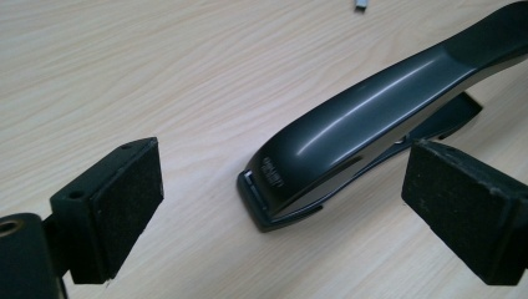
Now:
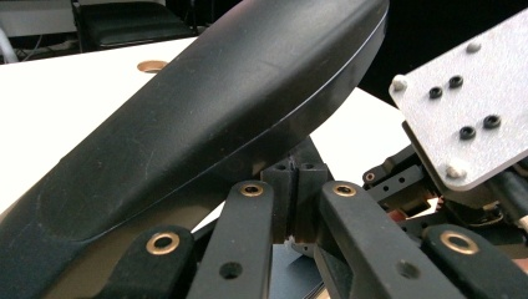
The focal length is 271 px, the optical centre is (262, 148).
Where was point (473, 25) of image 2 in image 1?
out of view
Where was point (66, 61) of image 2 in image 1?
out of view
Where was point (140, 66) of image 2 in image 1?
out of view
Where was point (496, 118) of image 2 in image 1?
out of view
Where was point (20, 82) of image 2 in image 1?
out of view
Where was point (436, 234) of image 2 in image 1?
on the gripper
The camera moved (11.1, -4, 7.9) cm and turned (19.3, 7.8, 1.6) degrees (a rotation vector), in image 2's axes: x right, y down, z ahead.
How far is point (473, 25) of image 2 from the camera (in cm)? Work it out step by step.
Match in image 1: out of view, so can't triangulate
Depth by eye: about 74.4 cm
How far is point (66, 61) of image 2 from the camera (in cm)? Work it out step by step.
Match in image 1: out of view, so can't triangulate
Depth by eye: about 38.0 cm
